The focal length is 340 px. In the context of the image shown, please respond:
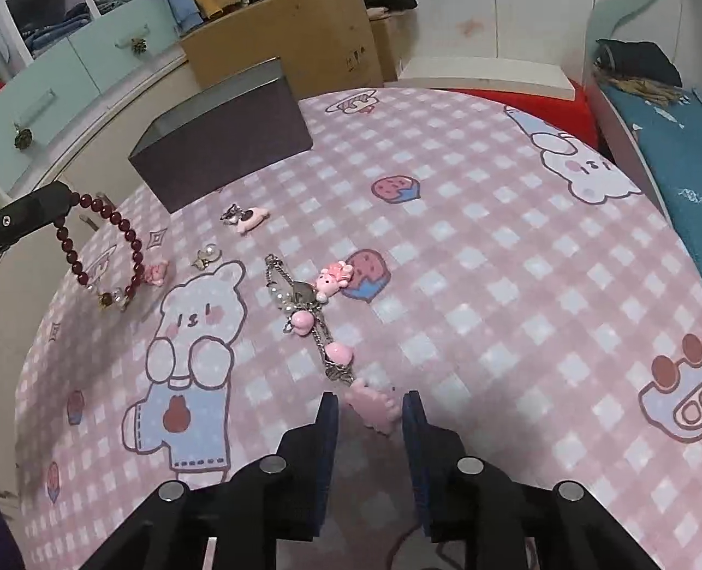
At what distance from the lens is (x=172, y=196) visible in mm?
260

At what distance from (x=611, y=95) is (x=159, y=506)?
1.356 meters

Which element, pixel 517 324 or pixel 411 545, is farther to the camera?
pixel 517 324

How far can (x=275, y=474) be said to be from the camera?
7.1 centimetres

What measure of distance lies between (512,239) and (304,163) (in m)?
0.164

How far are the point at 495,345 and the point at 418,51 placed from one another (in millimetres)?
1502

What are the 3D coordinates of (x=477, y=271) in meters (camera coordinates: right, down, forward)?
(0.061, -0.007, 0.155)

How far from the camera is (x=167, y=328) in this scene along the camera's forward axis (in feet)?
0.622

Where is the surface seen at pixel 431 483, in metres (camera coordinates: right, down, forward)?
(0.019, 0.048, 0.071)

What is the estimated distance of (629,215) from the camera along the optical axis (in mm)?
150

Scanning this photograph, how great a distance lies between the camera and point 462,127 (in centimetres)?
23.2

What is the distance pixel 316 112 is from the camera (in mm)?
305

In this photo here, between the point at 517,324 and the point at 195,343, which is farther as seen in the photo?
the point at 195,343

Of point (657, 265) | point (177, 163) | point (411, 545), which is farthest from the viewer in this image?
point (177, 163)

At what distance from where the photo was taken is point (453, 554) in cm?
8.8

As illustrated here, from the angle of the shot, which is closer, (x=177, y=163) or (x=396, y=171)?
(x=396, y=171)

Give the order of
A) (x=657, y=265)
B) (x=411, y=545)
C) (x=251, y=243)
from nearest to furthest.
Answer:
(x=411, y=545)
(x=657, y=265)
(x=251, y=243)

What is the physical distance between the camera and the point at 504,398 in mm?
118

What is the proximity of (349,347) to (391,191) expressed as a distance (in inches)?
4.14

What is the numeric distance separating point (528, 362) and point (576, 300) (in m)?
0.042

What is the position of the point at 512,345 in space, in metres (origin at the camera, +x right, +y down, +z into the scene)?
(0.068, 0.025, 0.130)

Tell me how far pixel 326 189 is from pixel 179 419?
0.552ft

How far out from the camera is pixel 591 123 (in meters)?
0.857
